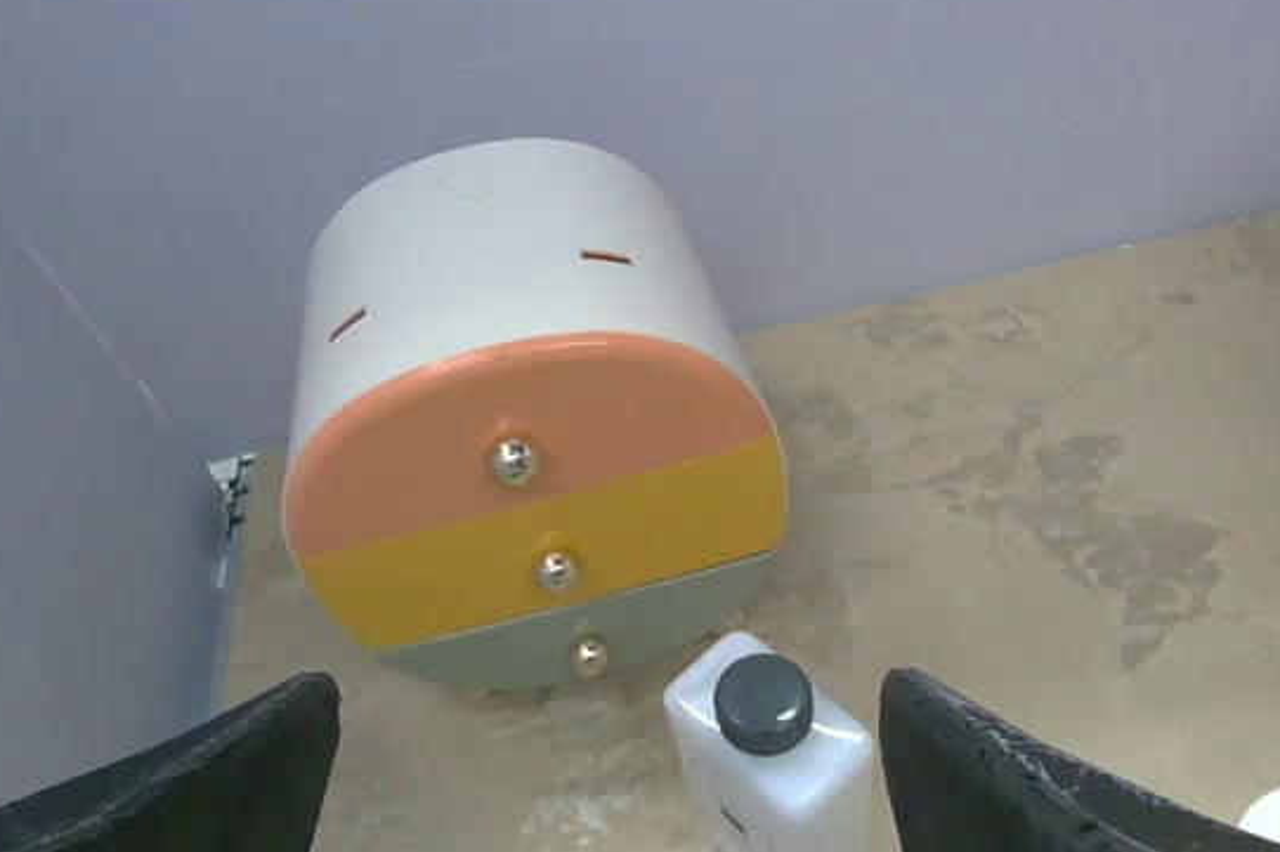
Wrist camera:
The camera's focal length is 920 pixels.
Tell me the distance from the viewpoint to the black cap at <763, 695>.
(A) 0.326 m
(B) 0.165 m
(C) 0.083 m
(A)
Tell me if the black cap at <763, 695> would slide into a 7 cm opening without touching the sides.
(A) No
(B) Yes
(B)
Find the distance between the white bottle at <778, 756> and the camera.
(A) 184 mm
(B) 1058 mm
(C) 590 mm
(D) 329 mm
(D)
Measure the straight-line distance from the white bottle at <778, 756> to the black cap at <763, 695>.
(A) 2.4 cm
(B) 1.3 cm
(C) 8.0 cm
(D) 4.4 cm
(A)
